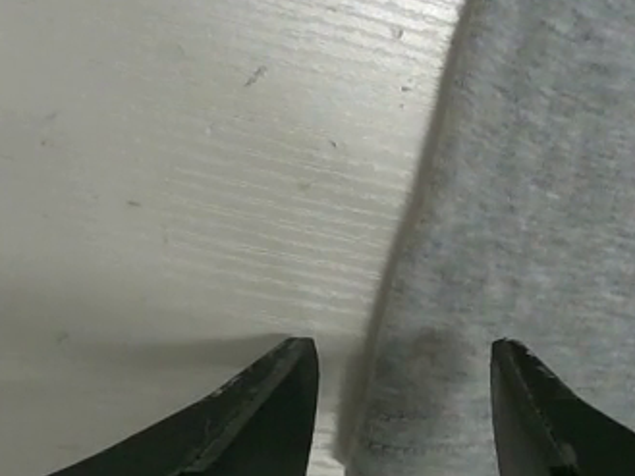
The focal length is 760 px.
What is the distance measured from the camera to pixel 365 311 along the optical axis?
0.510ft

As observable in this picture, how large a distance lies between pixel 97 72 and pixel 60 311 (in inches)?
1.69

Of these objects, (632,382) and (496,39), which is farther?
(632,382)

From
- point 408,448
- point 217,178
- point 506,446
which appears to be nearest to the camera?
point 506,446

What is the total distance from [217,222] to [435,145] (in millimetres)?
46

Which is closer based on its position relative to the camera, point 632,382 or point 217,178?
point 217,178

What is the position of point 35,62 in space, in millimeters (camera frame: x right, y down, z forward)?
(-46, -29, 133)

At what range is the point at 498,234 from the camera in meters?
0.160

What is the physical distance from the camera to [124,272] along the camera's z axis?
0.469 ft

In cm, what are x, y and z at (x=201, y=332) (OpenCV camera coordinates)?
(-2.2, 1.8, 14.8)

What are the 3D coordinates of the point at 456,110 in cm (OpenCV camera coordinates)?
(2.8, -2.6, 15.2)

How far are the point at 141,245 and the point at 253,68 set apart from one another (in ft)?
0.126

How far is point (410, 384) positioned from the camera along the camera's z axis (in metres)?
0.160

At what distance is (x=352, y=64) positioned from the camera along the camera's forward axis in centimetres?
14.6

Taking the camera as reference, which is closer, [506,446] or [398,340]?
[506,446]

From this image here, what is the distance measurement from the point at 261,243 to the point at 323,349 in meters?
0.026

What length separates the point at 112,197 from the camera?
0.460ft

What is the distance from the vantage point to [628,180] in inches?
6.45

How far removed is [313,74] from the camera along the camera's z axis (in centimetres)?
14.4

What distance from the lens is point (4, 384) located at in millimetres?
142

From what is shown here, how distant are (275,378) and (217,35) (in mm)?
62

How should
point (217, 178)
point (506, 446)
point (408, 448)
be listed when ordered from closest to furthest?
point (506, 446), point (217, 178), point (408, 448)

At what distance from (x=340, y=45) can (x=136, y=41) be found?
3.6 centimetres
